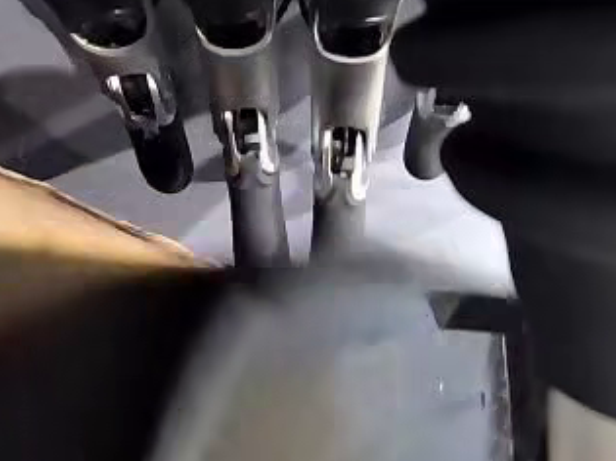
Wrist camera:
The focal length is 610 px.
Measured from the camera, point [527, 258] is 6.9 centimetres away.
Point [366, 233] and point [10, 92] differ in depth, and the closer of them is point [10, 92].
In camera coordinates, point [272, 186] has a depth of 14.6 centimetres.
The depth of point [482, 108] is 6.8 centimetres.
